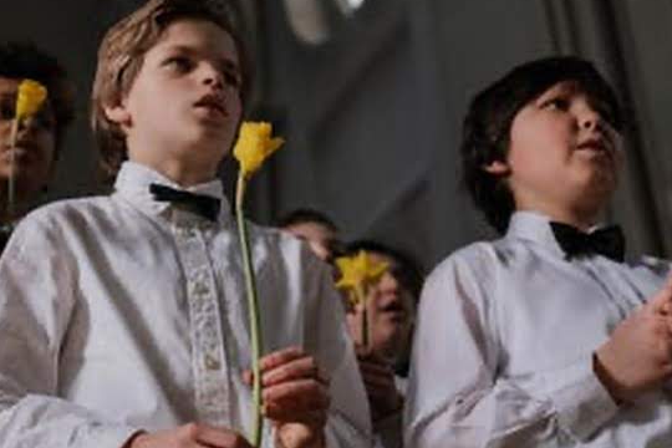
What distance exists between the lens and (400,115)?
7658 millimetres

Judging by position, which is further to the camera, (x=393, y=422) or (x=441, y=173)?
(x=441, y=173)

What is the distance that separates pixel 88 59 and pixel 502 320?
8528 mm

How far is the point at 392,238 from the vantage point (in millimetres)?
7544

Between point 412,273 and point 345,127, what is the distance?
4451 mm

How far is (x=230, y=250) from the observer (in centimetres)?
218

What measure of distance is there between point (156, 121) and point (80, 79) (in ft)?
26.7

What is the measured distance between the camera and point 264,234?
2241 mm

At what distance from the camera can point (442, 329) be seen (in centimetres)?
232

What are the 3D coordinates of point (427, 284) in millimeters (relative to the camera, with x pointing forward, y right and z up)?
(2455, 163, -107)

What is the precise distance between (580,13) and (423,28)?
161 centimetres

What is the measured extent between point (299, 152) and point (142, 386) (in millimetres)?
7162

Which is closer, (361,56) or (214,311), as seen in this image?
(214,311)

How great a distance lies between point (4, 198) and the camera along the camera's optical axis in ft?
10.4

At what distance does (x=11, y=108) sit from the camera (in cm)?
317

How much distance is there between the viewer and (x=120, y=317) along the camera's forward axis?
2.00 meters

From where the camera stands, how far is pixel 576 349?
7.61ft

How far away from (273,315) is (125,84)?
528 millimetres

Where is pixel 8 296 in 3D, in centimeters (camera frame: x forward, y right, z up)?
(199, -48, -11)

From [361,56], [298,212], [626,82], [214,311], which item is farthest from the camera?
[361,56]

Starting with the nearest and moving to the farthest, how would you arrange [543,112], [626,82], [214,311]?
[214,311] < [543,112] < [626,82]

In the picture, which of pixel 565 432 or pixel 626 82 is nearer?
pixel 565 432

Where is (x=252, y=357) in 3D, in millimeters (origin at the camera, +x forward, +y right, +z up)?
(1989, -123, -194)
